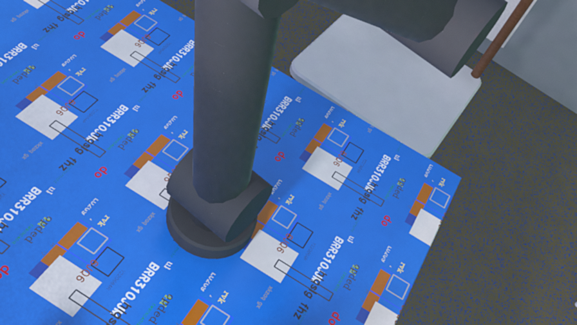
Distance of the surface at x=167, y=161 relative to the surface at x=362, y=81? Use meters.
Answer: 0.788 m
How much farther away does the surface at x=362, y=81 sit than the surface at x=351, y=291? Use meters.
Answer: 0.699 m
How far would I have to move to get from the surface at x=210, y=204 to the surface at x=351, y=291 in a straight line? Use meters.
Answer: 0.281 m
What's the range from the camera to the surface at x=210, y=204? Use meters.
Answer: 0.932 m
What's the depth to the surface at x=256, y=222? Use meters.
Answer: 1.038 m
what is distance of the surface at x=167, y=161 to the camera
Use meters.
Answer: 1.101 m
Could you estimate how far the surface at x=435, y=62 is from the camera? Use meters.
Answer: 0.781 m
